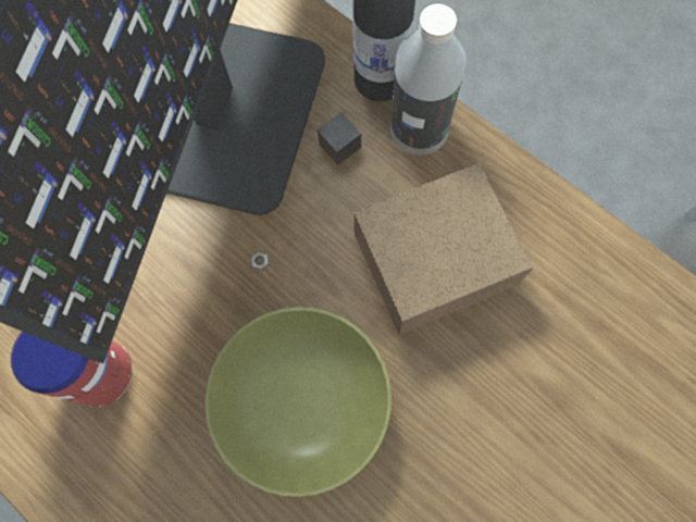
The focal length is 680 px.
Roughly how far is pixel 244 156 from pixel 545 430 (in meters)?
0.420

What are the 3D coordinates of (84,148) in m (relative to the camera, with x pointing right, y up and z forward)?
(-0.177, 0.076, 0.455)

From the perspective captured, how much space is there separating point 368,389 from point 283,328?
0.101 m

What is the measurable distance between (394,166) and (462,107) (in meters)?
0.107

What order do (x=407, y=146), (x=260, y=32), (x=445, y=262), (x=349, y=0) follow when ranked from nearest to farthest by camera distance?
(x=445, y=262) < (x=407, y=146) < (x=260, y=32) < (x=349, y=0)

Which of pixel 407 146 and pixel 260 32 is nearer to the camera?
pixel 407 146

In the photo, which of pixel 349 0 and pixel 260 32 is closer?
pixel 260 32

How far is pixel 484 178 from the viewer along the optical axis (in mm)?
662

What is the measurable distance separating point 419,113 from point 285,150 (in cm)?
16.0

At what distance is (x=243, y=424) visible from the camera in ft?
2.121

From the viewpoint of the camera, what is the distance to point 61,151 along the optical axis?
0.428m

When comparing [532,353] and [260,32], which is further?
[260,32]

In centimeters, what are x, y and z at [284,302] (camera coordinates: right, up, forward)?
(-6.6, -4.3, 69.6)

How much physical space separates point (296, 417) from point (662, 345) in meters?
0.372

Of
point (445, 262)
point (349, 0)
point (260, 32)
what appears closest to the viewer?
point (445, 262)

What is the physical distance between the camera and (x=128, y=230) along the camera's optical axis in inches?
21.89

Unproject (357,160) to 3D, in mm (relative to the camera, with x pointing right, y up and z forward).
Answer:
(10, 110, 742)

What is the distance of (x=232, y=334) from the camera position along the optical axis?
0.688 metres

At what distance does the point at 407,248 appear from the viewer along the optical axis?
0.642 meters

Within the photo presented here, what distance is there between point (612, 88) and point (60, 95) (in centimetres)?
158.7

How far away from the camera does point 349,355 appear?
0.660 m

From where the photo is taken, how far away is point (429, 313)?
63.8 cm

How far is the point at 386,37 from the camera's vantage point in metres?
0.650
